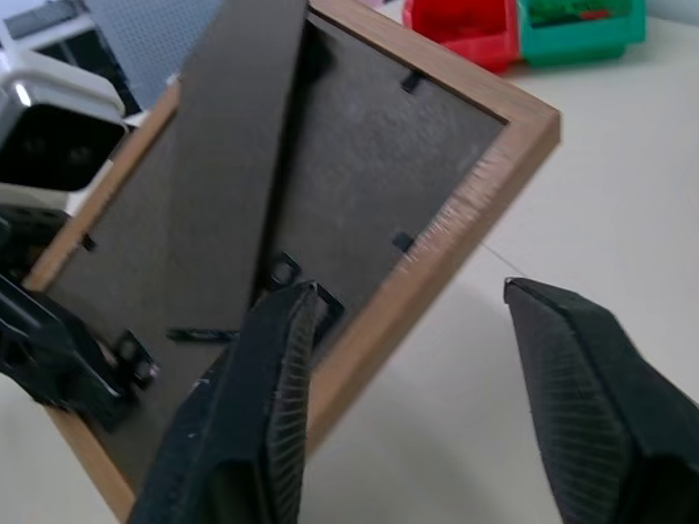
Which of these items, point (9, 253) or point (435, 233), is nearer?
point (435, 233)

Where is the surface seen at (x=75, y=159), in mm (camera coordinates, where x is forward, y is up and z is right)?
(207, 41, -109)

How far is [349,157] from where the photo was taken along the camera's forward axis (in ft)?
0.556

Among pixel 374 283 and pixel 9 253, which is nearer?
pixel 374 283

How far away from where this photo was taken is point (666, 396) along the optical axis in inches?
2.48

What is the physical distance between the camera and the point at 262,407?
0.205 ft

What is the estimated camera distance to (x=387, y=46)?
0.557ft

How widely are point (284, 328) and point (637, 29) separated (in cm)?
59.0

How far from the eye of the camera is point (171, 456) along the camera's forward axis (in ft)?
0.203

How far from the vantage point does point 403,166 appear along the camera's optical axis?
0.526ft

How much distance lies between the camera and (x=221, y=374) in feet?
0.227

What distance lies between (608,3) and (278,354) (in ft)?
2.228

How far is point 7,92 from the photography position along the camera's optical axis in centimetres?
18.4

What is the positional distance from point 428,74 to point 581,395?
0.397 feet

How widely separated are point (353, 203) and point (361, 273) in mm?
23

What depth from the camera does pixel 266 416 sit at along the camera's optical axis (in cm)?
6.2

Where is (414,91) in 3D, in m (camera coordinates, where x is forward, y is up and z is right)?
(0.165, 0.055, 0.021)

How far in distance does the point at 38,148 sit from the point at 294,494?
17.9 cm

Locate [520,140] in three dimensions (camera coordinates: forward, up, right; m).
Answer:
(0.144, 0.034, 0.048)

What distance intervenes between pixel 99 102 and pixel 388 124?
123mm
